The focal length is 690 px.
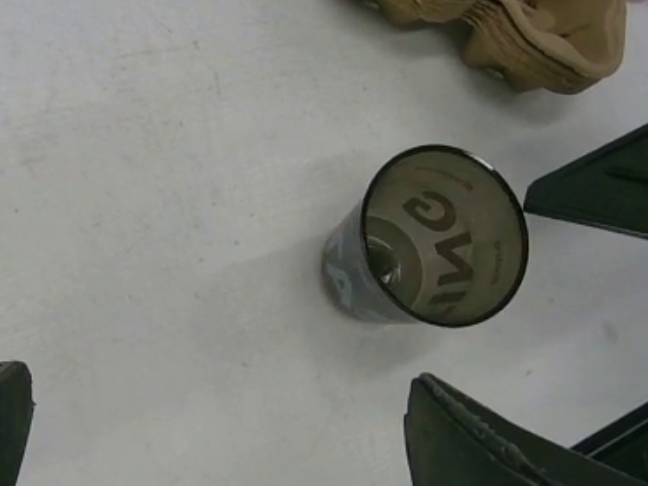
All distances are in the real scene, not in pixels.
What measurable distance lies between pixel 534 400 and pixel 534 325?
0.168 feet

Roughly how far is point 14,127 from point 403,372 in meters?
0.26

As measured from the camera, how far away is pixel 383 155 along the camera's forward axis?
1.504ft

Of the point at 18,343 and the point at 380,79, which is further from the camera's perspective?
the point at 380,79

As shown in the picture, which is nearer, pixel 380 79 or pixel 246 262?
pixel 246 262

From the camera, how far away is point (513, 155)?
1.694 feet

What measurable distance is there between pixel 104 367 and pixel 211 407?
6.1 centimetres

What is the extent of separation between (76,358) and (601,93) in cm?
45.8

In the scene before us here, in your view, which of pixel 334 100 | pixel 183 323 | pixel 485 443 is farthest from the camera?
pixel 334 100

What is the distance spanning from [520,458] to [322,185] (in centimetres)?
34.0

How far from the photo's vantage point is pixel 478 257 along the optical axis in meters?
0.38

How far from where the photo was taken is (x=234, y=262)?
1.265ft

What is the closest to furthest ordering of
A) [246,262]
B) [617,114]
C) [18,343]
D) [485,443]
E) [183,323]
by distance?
[485,443]
[18,343]
[183,323]
[246,262]
[617,114]

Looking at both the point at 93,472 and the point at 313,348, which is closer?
the point at 93,472

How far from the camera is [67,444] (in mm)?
315

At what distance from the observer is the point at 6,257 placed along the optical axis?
0.33m

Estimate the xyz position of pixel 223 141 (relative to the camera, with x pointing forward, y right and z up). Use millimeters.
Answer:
(404, -59, 59)

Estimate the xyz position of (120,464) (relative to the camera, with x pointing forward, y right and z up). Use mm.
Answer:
(325, -100, -109)

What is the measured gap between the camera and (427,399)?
13.3 cm

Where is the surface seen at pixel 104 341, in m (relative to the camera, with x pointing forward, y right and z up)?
(0.338, -0.111, -0.050)

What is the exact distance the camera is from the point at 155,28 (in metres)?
0.40

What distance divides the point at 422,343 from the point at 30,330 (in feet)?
0.76

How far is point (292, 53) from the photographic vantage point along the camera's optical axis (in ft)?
1.46
